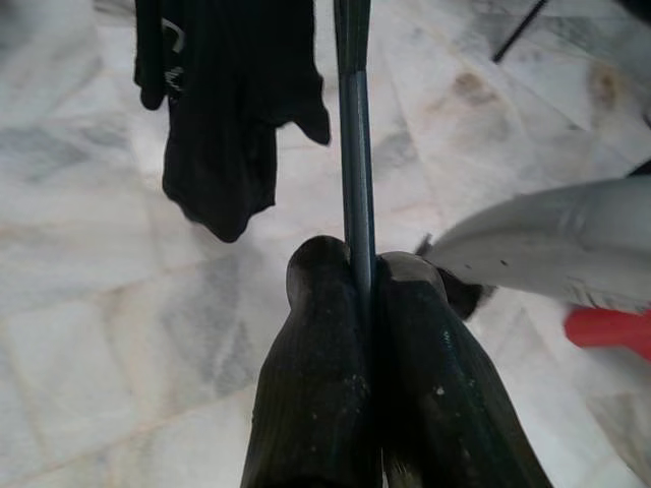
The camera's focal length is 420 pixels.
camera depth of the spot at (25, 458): 642 millimeters.
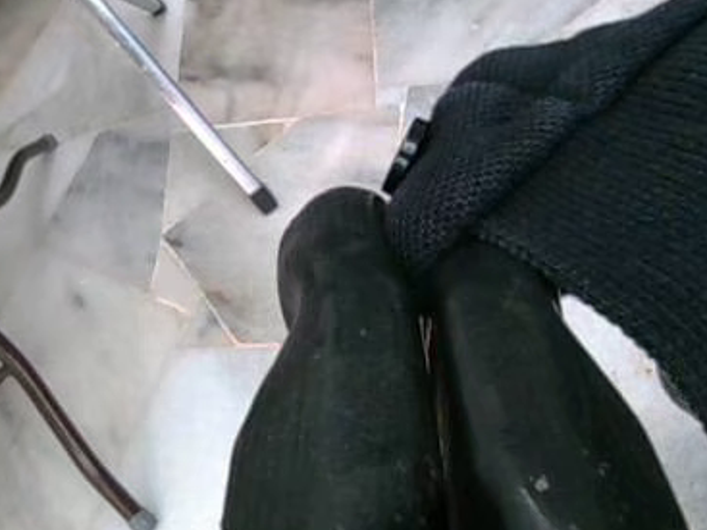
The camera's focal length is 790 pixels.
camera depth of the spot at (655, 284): 72 millimeters.
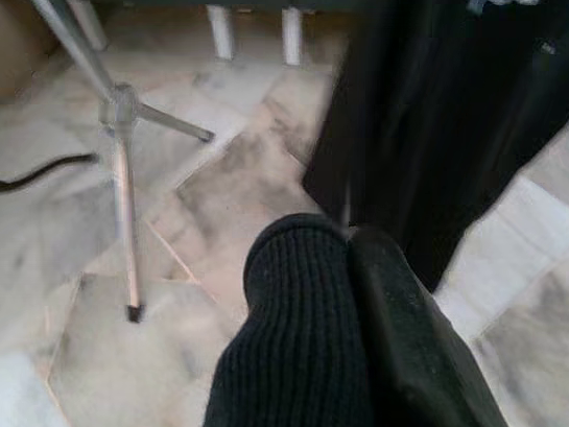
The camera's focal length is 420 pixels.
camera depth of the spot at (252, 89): 1083 millimeters.
